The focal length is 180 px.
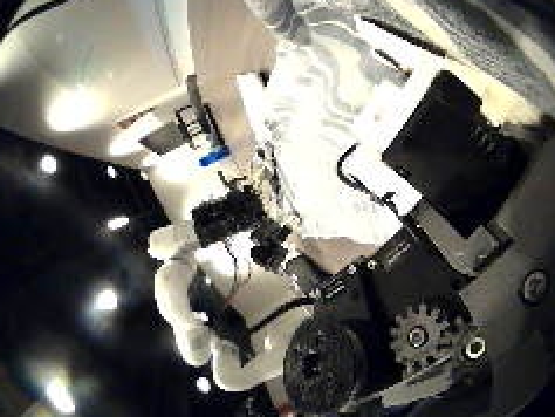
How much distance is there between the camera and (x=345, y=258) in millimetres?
427

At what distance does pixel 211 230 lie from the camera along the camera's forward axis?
1.184 ft

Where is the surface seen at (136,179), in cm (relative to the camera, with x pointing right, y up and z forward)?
(-374.9, 61.2, 396.1)

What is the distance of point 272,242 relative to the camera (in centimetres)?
40.5

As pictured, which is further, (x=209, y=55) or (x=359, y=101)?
(x=209, y=55)

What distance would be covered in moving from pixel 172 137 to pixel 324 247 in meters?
3.510

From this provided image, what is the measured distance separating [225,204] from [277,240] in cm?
13.8

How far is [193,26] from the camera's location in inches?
19.37

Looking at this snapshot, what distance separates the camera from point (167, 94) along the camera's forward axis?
2.140m

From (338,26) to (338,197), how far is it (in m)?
0.225

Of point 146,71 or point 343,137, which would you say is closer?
point 343,137

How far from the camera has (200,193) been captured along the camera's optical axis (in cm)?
476.9

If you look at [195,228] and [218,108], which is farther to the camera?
[218,108]

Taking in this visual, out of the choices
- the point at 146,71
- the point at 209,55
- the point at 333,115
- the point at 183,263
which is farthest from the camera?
the point at 146,71

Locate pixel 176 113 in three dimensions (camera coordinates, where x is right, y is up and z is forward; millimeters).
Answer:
(-1874, 1626, 2669)

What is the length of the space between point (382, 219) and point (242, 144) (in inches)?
26.78

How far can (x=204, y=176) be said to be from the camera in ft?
15.507

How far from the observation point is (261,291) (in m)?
4.989

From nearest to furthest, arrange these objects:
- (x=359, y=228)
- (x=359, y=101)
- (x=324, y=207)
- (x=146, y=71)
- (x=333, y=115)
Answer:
1. (x=359, y=101)
2. (x=333, y=115)
3. (x=359, y=228)
4. (x=324, y=207)
5. (x=146, y=71)

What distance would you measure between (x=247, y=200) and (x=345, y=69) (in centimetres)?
32.1

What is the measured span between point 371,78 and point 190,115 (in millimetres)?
4245

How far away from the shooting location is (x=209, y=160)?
1.137 m

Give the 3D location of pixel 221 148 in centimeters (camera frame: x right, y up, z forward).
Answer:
(-40.0, 40.5, 116.5)
